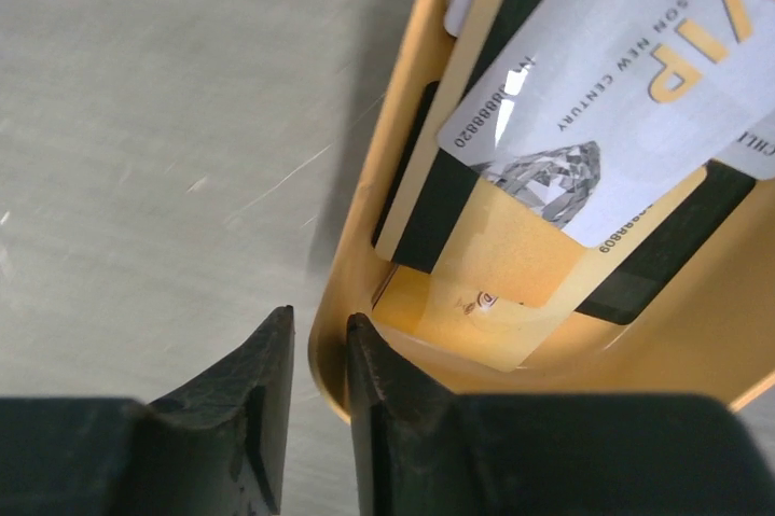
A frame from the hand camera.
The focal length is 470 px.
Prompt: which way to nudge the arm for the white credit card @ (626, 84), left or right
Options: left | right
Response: right

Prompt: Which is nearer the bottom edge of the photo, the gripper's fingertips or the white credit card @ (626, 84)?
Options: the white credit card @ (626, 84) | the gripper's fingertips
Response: the gripper's fingertips

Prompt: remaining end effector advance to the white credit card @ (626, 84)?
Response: 9 mm

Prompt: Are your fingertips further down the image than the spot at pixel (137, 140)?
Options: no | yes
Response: yes

